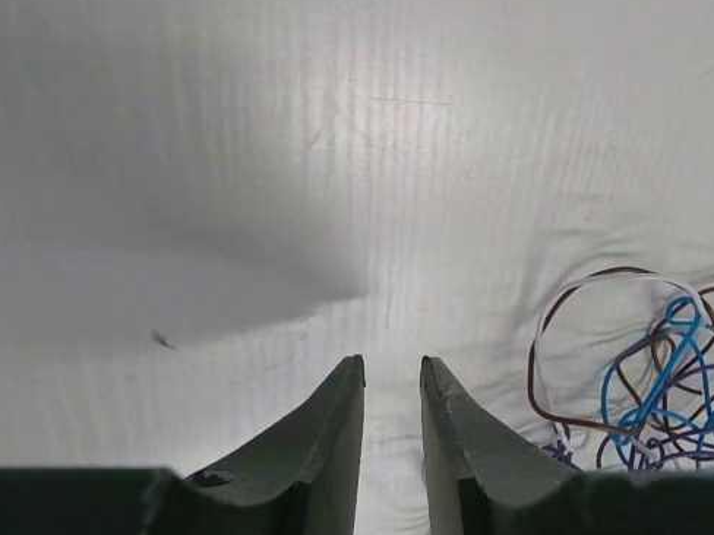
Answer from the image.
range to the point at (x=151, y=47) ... 12.9 cm
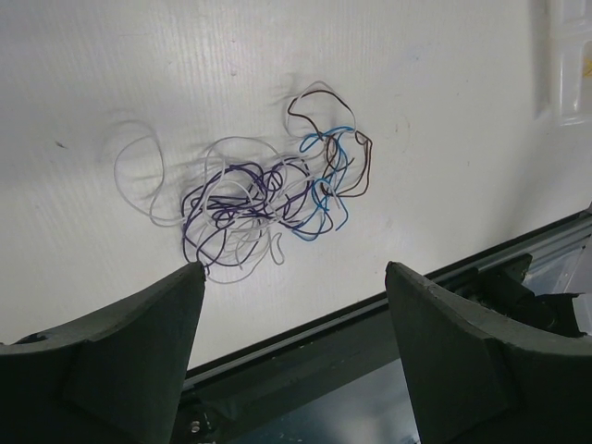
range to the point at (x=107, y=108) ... 25.1 cm
